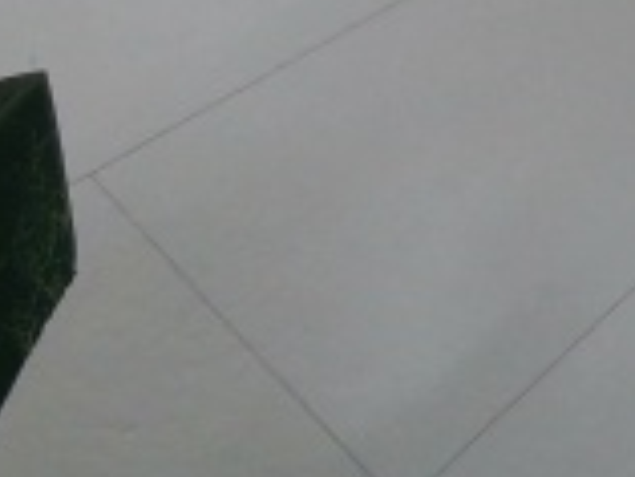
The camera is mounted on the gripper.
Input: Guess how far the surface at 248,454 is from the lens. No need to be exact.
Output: 15 centimetres
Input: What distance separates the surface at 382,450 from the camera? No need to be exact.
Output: 15 centimetres
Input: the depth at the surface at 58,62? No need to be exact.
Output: 20 centimetres
